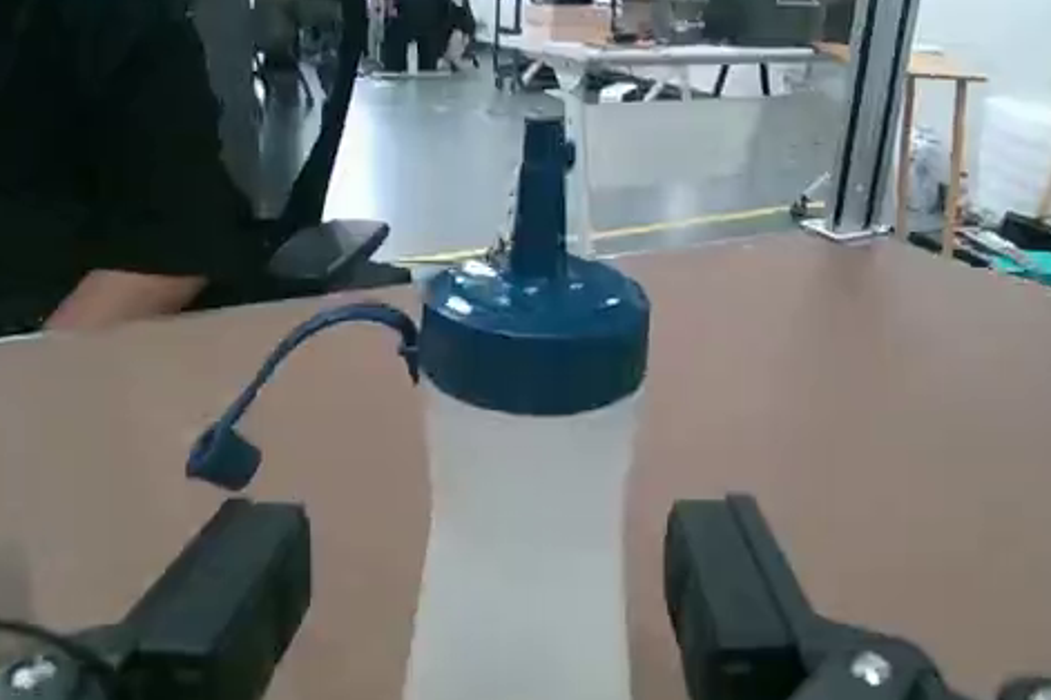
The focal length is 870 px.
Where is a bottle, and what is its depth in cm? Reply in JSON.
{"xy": [534, 333], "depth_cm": 17.8}
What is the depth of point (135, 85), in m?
0.737
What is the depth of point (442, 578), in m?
0.210
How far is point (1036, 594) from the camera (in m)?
0.339
